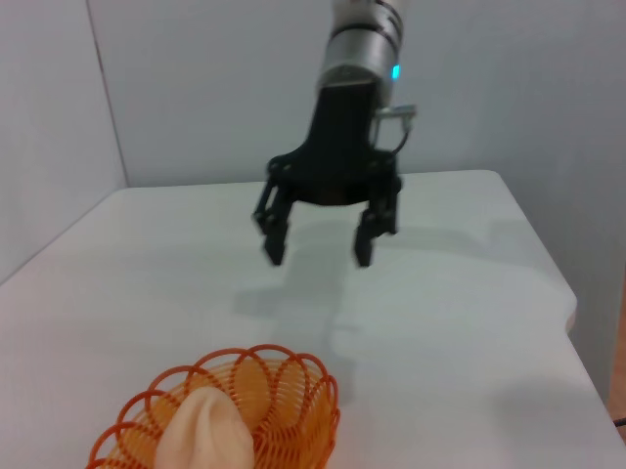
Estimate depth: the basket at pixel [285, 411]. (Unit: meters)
Around 0.394 m.
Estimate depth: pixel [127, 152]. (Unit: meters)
Around 0.918 m.
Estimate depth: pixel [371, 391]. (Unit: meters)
Around 0.438 m.
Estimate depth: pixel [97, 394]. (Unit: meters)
Around 0.460 m.
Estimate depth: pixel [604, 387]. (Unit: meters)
Around 0.978 m.
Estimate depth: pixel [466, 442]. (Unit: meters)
Around 0.385 m.
